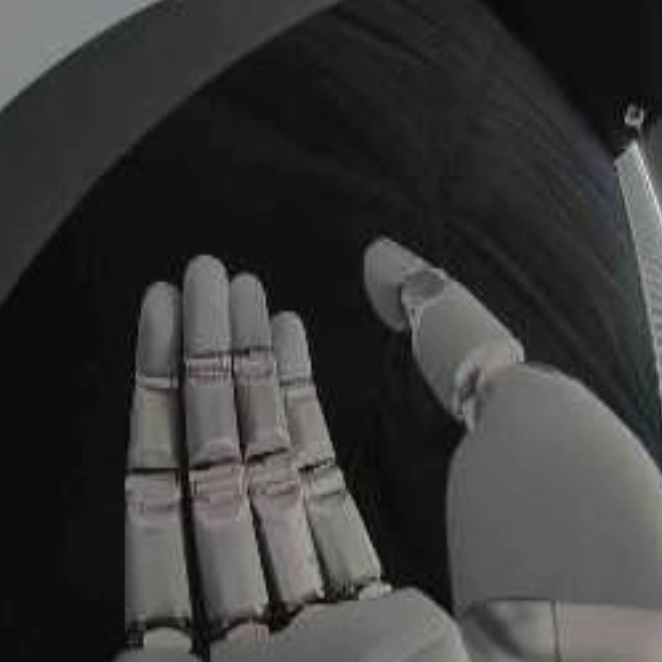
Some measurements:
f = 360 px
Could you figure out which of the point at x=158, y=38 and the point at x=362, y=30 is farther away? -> The point at x=362, y=30
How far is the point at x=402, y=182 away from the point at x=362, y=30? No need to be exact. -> Around 25 inches
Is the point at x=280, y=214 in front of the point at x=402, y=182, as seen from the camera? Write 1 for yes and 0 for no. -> 1
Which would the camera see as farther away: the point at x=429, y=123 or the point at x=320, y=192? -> The point at x=429, y=123
